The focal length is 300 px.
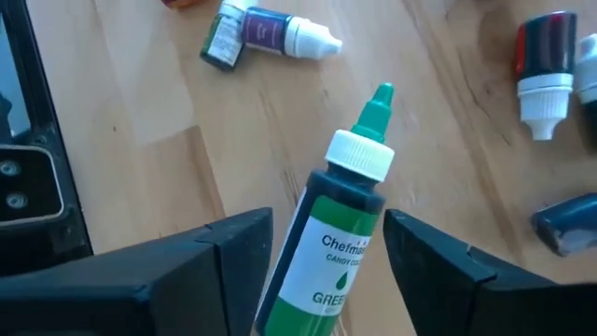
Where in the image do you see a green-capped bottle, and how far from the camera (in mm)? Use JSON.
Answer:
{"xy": [340, 232], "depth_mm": 118}

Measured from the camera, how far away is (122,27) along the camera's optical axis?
0.599 ft

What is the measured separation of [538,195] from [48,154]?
26.1cm

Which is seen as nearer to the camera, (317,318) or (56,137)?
(317,318)

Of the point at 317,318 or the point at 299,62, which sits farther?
the point at 299,62

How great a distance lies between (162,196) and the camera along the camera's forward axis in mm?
176

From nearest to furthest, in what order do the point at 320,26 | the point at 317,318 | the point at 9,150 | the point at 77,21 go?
the point at 317,318, the point at 320,26, the point at 9,150, the point at 77,21

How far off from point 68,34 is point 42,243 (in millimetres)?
133

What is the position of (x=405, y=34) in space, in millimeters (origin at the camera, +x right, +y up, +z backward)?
(49, 65, -145)

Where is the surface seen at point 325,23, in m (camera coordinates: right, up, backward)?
(0.011, 0.074, -0.154)

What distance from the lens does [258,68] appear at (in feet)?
0.533

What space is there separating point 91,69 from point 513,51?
234mm

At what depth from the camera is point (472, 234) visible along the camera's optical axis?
13.8cm

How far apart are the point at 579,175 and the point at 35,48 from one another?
0.314 m

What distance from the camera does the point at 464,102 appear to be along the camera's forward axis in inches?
5.49

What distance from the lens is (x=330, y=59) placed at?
6.05 inches

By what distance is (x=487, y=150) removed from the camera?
137 mm

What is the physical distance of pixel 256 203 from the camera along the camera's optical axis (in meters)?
0.163
